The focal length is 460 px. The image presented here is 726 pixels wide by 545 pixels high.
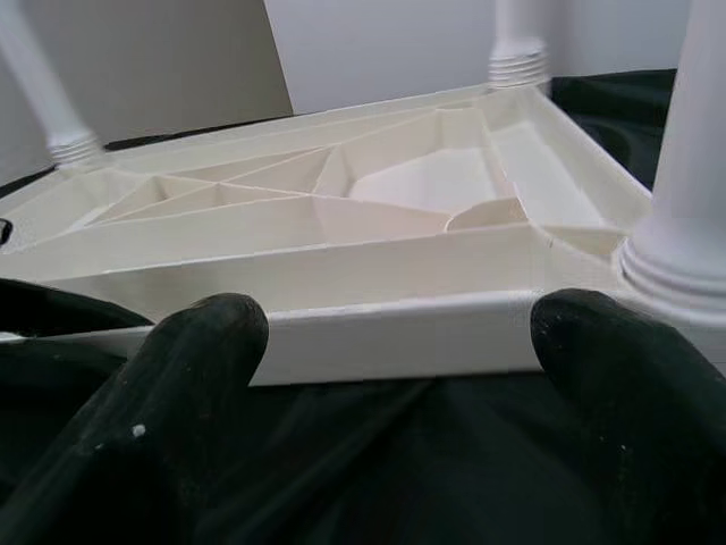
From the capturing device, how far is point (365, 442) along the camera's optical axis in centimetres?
17.8

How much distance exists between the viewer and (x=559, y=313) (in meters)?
0.089

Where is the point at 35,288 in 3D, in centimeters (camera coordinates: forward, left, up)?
(15.9, 11.4, -0.8)

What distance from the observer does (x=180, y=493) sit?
6.3 centimetres

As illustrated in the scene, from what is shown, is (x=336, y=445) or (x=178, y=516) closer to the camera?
(x=178, y=516)

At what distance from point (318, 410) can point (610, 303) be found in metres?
0.124

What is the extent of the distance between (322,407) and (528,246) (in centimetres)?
9.7

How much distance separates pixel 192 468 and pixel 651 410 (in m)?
0.066

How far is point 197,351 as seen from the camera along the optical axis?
70 mm

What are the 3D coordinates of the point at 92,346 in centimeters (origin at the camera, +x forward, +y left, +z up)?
(16.3, 9.7, -2.8)

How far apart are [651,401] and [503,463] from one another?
0.095 metres

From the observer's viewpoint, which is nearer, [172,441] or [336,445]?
[172,441]

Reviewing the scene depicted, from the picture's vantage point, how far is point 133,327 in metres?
0.168

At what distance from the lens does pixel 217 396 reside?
0.236ft

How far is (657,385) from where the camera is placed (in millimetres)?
66

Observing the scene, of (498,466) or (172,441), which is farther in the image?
(498,466)

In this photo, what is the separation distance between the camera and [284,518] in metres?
0.149

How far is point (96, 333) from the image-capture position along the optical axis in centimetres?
16.4

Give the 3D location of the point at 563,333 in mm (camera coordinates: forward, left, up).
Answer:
(89, -38, -13)

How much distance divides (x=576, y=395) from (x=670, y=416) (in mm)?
22

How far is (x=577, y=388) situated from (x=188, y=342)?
68 millimetres
